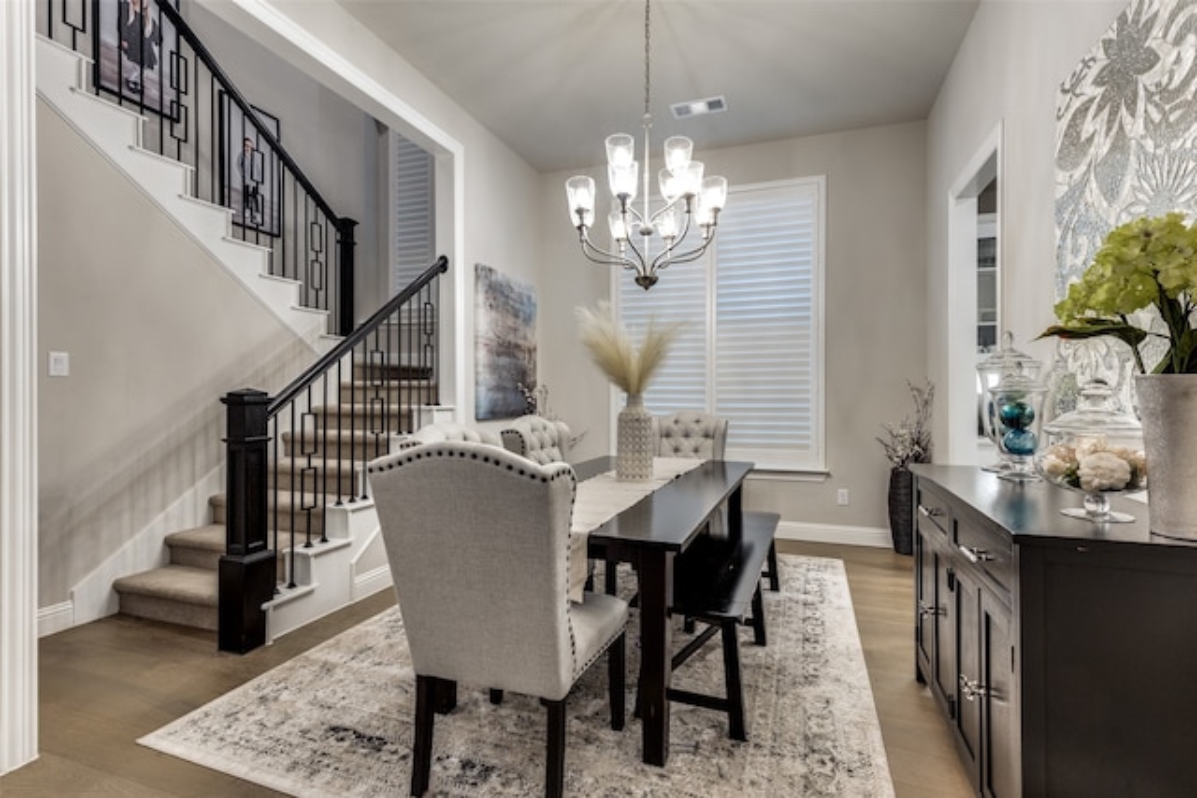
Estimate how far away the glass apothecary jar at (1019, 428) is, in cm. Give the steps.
Opposite edges: (1017, 373), (1012, 481)
True size ~ 35.5 cm
Size in pixels = sqrt((1017 - 1012)**2 + (481 - 373)**2) = 108 px
Focal length ~ 610 px
Distance = focal length * true size / size in pixels = 610 * 35.5 / 108 = 200.5 cm
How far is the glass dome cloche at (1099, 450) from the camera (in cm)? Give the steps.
Opposite edges: (1094, 378), (1093, 522)
True size ~ 34.6 cm
Size in pixels = sqrt((1094 - 1093)**2 + (522 - 378)**2) = 144 px
Distance = focal length * true size / size in pixels = 610 * 34.6 / 144 = 146.6 cm
